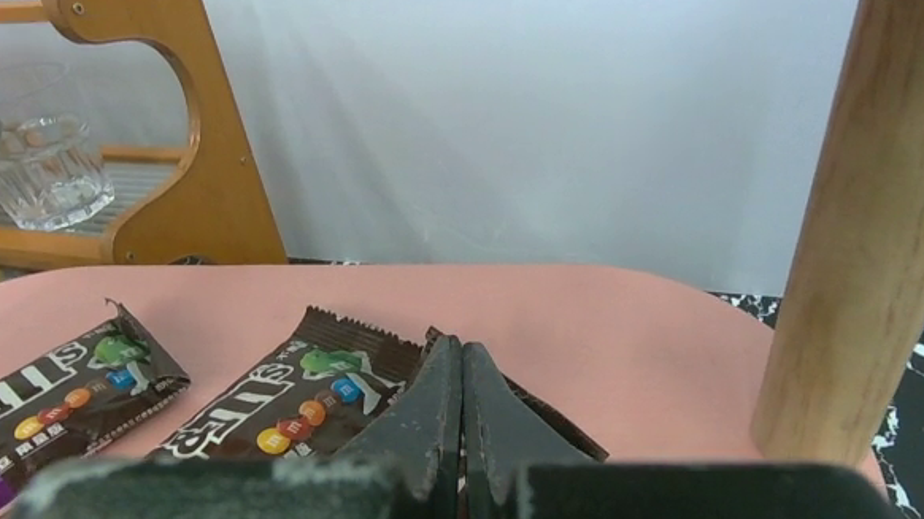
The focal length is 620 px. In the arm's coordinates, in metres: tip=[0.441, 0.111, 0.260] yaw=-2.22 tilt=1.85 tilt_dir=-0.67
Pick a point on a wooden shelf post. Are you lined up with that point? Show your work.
Wooden shelf post: at (886, 219)
Where the gripper would land if it went straight down: (479, 484)
Offset right in the image ≈ 0.088 m
Offset up in the image ≈ -0.006 m, ignoring height (the point only appears above the landing spot because of the viewpoint)
Image right, in the arm's axes = (cos(yaw), sin(yaw)) = (cos(-2.22), sin(-2.22)) = (-0.605, -0.797)
Image up, in the arm's axes = (-sin(yaw), cos(yaw)) = (0.797, -0.605)
Move = offset right × image right + offset up × image up = 0.088 × (-0.605, -0.797) + (-0.006) × (0.797, -0.605) = (-0.058, -0.067) m
Goal = tip + move = (0.441, 0.111) + (-0.058, -0.067) = (0.383, 0.044) m
Distance to move = √((-0.058)² + (-0.067)²) = 0.089 m
Lined up (within 0.02 m)? 0.089 ≥ 0.02, so no
